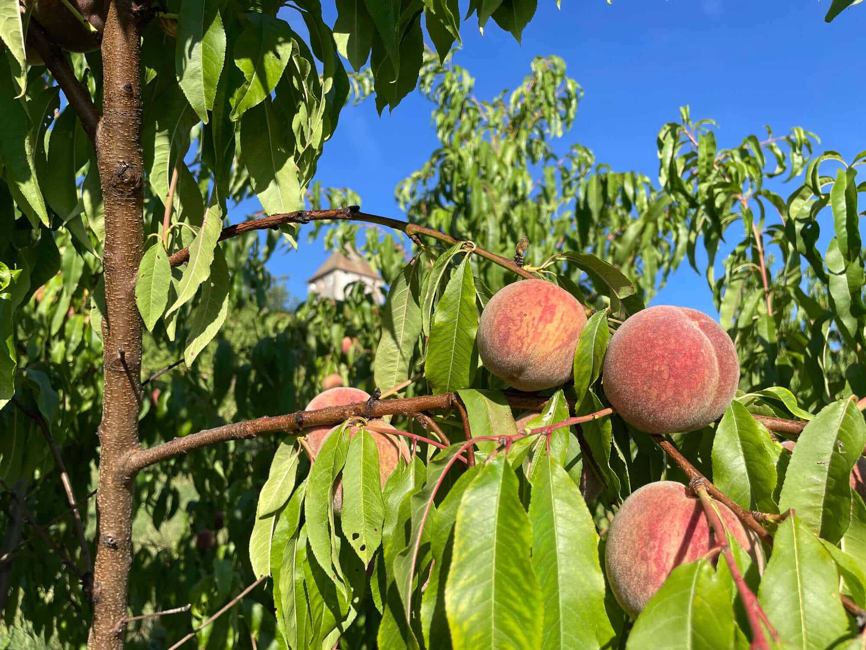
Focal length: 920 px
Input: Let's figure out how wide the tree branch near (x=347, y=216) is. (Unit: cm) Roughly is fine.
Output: 1 cm
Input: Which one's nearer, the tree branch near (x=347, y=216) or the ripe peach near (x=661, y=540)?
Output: the ripe peach
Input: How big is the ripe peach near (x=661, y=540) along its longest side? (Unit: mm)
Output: 67 mm
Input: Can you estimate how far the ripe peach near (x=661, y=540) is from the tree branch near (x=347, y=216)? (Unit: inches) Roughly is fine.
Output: 12 in
